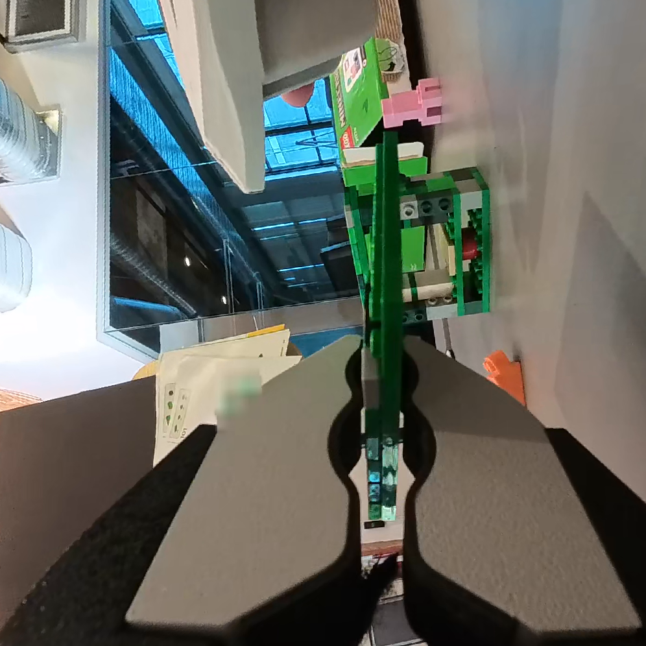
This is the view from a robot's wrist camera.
Query: Please tell me the depth of point 179,606 as seen from the camera. Answer in a sentence.
Result: The picture puts point 179,606 at a depth of 6.4cm.
Query: Please give distance of point 209,59 from point 179,606. Answer in a sentence.
Result: Going straight from point 209,59 to point 179,606 covers 13.7cm.
Query: Tell me how much more distant point 71,29 is than point 465,426. Answer in a sentence.
Result: The front-to-back separation from point 465,426 back to point 71,29 is 360.8cm.
Query: Any idea how far point 465,426 is from point 170,414? Answer in a sentence.
Result: The 3D distance between point 465,426 and point 170,414 comes to 53.4cm.
